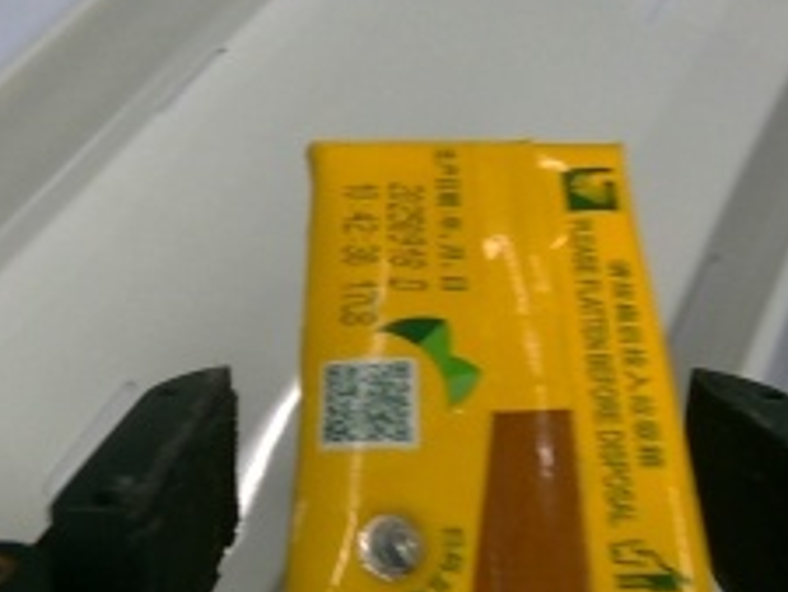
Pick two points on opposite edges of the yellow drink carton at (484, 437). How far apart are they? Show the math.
Actual span ≈ 3.8 cm
Edge pixels: (302, 437), (684, 437)
Span in pixels = 684 − 302 = 382 px
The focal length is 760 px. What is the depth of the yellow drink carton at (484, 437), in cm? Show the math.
Distance from the camera = focal length × actual span / span in pixels = 760 × 3.8 / 382 = 7.6 cm
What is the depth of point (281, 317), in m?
0.210
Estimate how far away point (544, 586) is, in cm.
6.9
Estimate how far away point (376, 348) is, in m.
0.081
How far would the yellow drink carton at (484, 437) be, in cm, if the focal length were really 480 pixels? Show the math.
Distance from the camera = focal length × actual span / span in pixels = 480 × 3.8 / 382 = 4.8 cm
